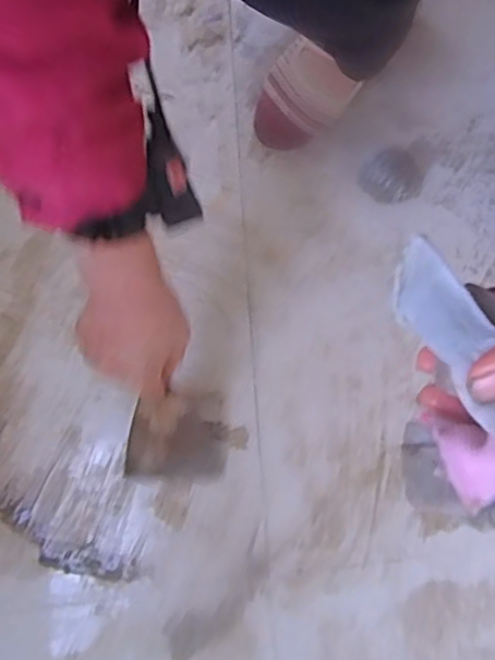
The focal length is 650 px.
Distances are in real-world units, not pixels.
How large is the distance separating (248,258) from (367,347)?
150 millimetres

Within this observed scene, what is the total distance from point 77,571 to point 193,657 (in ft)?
0.412

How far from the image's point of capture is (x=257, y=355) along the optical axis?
64.0 cm

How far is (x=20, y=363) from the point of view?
0.674 meters

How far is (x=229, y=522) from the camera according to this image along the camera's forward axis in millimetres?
625

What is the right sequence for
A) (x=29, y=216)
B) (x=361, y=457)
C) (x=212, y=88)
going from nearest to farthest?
(x=29, y=216)
(x=361, y=457)
(x=212, y=88)

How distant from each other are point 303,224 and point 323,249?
0.033 meters

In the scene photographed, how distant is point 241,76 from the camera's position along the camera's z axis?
2.207 feet

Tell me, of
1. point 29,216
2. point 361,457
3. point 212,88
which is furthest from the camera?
point 212,88

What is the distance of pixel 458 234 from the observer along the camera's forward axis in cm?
63.6

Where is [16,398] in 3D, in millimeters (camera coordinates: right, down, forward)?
(-209, 57, 670)

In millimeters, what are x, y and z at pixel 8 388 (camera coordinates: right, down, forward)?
(-217, 48, 672)

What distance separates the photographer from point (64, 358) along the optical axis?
66.8cm

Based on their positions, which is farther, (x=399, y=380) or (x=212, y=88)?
(x=212, y=88)

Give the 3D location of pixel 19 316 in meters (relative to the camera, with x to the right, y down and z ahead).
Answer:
(-0.215, -0.019, 0.683)

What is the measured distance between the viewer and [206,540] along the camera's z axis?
0.624m

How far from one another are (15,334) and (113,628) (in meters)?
0.280

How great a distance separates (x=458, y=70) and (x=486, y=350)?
1.763 feet

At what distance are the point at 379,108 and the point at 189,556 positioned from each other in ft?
1.546

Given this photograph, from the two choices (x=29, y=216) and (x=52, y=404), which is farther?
(x=52, y=404)

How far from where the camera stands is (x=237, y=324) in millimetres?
650

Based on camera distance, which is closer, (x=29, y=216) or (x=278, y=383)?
(x=29, y=216)

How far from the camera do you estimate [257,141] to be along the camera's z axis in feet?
2.180
